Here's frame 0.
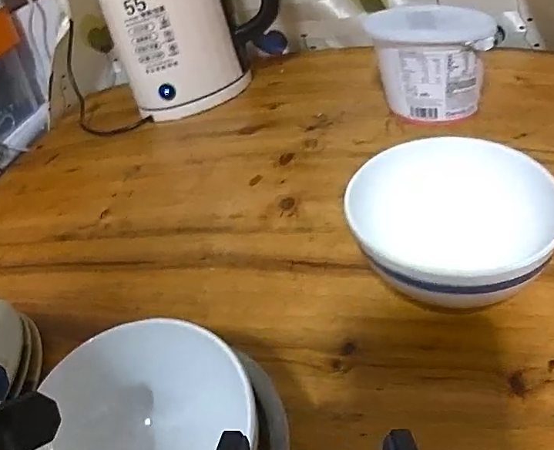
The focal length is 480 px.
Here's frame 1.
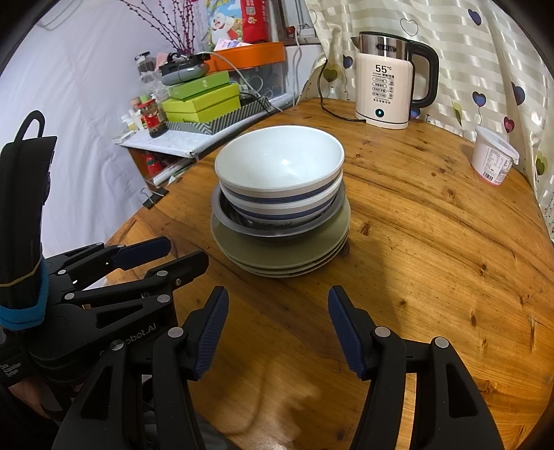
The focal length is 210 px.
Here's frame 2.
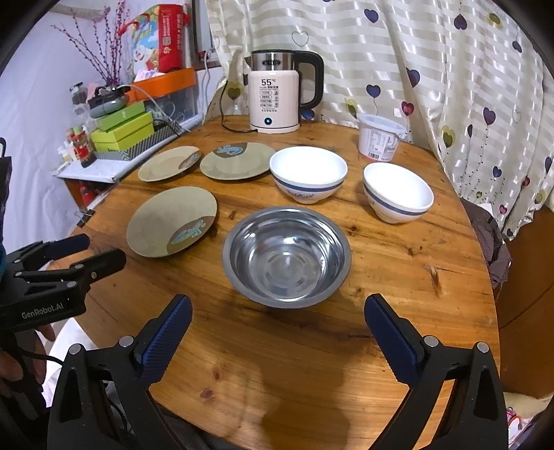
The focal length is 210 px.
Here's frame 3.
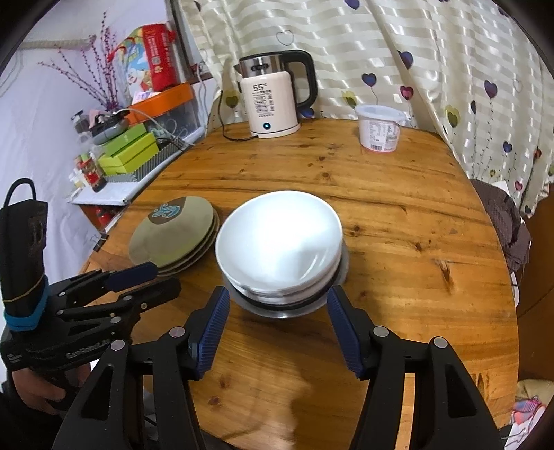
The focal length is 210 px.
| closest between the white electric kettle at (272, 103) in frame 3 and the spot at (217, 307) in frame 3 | The spot at (217, 307) in frame 3. |
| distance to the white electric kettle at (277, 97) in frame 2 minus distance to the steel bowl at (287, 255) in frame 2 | 8.1 inches. |
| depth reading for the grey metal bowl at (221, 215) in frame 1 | 7.2 inches. |
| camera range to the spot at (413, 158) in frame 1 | 12.5 inches. |
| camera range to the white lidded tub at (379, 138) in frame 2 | 15.1 inches. |
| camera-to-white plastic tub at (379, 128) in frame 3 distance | 14.2 inches. |
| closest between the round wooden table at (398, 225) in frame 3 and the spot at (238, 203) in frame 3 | The round wooden table at (398, 225) in frame 3. |
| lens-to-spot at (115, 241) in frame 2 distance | 10.9 inches. |
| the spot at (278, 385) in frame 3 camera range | 6.4 inches. |
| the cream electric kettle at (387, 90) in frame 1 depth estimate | 13.3 inches. |
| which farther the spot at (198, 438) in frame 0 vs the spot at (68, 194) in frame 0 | The spot at (68, 194) in frame 0. |
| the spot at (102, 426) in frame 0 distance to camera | 6.9 inches. |
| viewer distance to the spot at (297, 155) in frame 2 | 12.7 inches. |
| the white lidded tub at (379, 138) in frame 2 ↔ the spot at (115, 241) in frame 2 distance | 21.3 inches. |
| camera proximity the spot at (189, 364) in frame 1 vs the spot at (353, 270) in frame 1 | The spot at (189, 364) in frame 1. |
